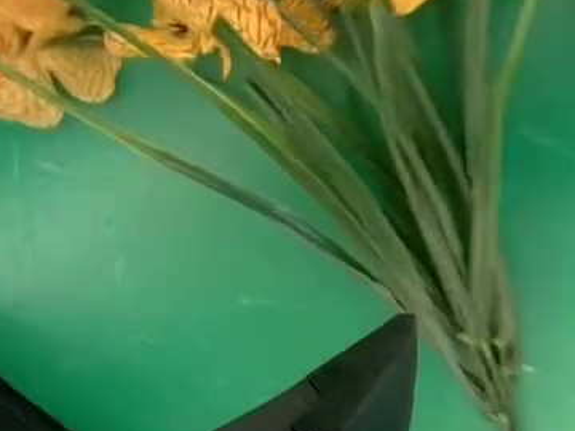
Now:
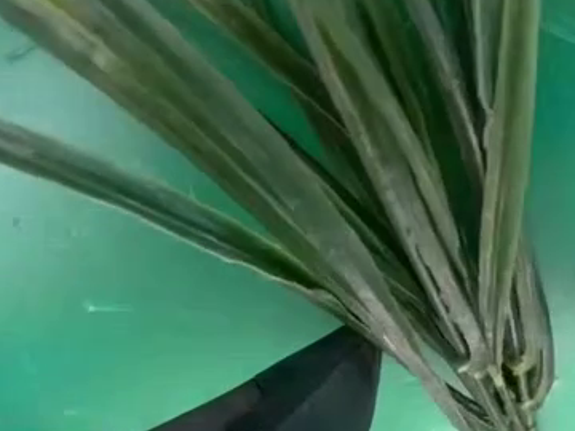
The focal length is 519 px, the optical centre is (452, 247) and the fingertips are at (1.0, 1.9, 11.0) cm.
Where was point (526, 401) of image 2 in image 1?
[505, 370]
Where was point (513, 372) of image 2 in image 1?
[496, 346]
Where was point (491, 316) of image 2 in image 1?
[484, 305]
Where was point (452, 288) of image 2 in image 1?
[456, 280]
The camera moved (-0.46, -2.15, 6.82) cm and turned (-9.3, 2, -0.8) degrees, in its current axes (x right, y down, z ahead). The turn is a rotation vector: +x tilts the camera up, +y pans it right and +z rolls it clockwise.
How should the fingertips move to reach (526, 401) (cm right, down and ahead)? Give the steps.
Match in image 1: (505, 370)
Lens distortion: small
Corrected for the turn = (505, 370) rotated by (9.3, -2, 0.8) degrees = (485, 284)
Disparity in y = 284 - 401 = -117 px
Pixels from centre = 284 - 247 = 37 px
Depth = (focal length * move down - pixels from centre * move ahead) / disparity = (519 * (-2.15) - 37 * 6.82) / (-117) = (-1115.85 - 252.34) / (-117) = -1368.19 / (-117) = 11.7 cm
Right of the camera = (x - centre x) * depth / focal length = (526 - 452) * 11.7 / 519 = 1.7 cm
Down from the camera = (y - centre y) * depth / focal length = (401 - 247) * 11.7 / 519 = 3.5 cm
From the fingertips = (right, down, depth) - fingertips = (1.7, 3.5, 11.7) - (1.0, 1.9, 11.0) = (0.7, 1.6, 0.7) cm
Would the fingertips close on that exact spot? maybe
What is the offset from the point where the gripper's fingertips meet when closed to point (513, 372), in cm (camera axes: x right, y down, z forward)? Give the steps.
Match in image 1: (496, 346)
Lens distortion: small
Corrected for the turn = (496, 346) rotated by (9.3, -2, 0.8) degrees = (476, 261)
Disparity in y = 261 - 372 = -111 px
Pixels from centre = 261 - 247 = 14 px
Depth = (focal length * move down - pixels from centre * move ahead) / disparity = (519 * (-2.15) - 14 * 6.82) / (-111) = (-1115.85 - 95.48) / (-111) = -1211.33 / (-111) = 10.9 cm
Right of the camera = (x - centre x) * depth / focal length = (513 - 452) * 10.9 / 519 = 1.3 cm
Down from the camera = (y - centre y) * depth / focal length = (372 - 247) * 10.9 / 519 = 2.6 cm
From the fingertips = (right, down, depth) - fingertips = (1.3, 2.6, 10.9) - (1.0, 1.9, 11.0) = (0.3, 0.7, -0.1) cm
Would the fingertips close on that exact spot? yes
